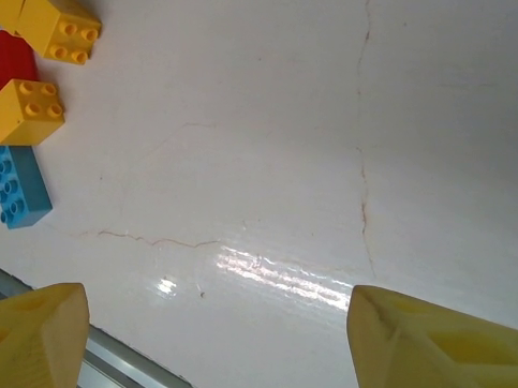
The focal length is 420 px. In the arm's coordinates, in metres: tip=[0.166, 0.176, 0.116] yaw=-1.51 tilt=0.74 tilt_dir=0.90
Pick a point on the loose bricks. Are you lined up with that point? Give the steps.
Loose bricks: at (26, 110)
Where the gripper would land if lowered straight down: (356, 233)
Offset right in the image ≈ -0.205 m
Offset up in the image ≈ 0.062 m
Image right, in the arm's axes = (cos(yaw), sin(yaw)) = (cos(-1.51), sin(-1.51)) = (0.061, -0.998)
Image up, in the arm's axes = (-sin(yaw), cos(yaw)) = (0.998, 0.061)
Move = offset right × image right + offset up × image up = -0.205 × (0.061, -0.998) + 0.062 × (0.998, 0.061) = (0.049, 0.208) m
Target = tip + move = (0.166, 0.176) + (0.049, 0.208) = (0.215, 0.384) m
Distance to move = √(0.049² + 0.208²) = 0.214 m
Lined up (within 0.02 m)? 0.214 ≥ 0.02, so no
